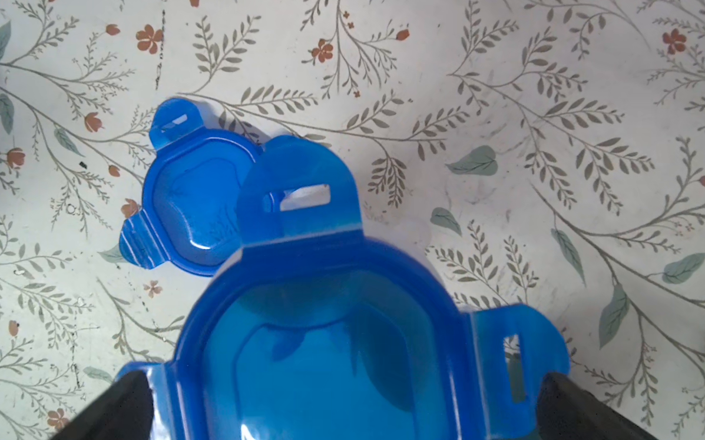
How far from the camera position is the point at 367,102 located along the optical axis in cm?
24.5

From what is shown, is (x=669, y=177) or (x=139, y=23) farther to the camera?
(x=669, y=177)

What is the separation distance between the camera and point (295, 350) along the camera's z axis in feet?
0.362

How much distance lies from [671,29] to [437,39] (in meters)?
0.149

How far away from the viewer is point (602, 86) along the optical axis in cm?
24.7

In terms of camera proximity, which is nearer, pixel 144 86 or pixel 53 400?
pixel 144 86

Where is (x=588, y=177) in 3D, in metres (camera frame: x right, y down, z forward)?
(0.152, -0.027, 0.256)

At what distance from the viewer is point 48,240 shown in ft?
0.831

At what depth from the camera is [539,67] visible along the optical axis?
0.802 ft

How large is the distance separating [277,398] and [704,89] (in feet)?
1.007

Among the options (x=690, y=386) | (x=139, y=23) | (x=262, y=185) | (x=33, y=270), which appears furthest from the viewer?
(x=690, y=386)

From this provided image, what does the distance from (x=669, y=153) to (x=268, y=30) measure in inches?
10.52

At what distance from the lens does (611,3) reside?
0.787ft

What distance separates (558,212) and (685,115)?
0.326 feet

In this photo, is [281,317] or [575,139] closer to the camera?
[281,317]

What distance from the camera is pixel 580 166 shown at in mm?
254

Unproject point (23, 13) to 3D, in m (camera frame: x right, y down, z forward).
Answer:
(-0.207, -0.121, 0.231)

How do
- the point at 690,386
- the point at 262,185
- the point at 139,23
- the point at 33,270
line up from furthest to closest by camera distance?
the point at 690,386
the point at 33,270
the point at 139,23
the point at 262,185

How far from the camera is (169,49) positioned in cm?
23.7

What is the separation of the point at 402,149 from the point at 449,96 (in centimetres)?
4.3

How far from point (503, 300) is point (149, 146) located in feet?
0.807

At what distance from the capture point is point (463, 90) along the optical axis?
0.806ft

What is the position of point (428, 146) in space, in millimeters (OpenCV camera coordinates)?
(49, -45, 250)
